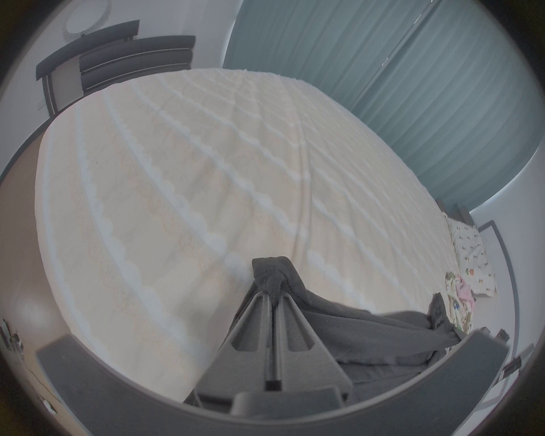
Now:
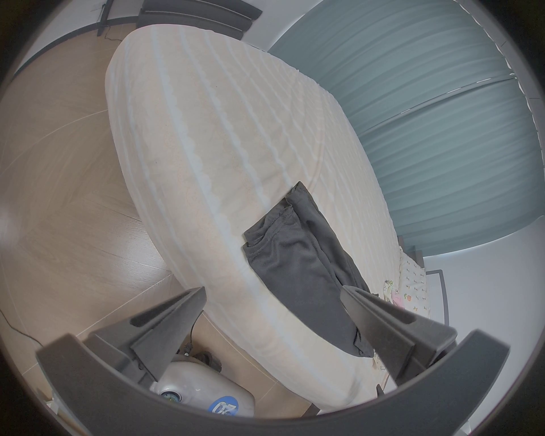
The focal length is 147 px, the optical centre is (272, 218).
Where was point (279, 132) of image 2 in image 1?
[207, 172]
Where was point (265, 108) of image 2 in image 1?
[180, 143]
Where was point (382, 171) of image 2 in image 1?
[391, 136]
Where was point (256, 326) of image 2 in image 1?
out of view
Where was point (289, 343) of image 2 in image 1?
out of view
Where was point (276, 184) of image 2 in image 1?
[211, 301]
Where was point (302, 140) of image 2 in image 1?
[263, 159]
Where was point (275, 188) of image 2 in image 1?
[211, 311]
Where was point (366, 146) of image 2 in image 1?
[362, 117]
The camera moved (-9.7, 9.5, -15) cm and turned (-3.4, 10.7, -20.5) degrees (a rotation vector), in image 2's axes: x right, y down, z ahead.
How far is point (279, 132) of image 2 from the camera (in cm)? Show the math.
Match in image 1: (207, 172)
Lens distortion: too large to triangulate
Depth ≈ 29.9 cm
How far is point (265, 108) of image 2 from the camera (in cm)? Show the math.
Match in image 1: (180, 143)
Lens distortion: too large to triangulate
Depth ≈ 29.5 cm
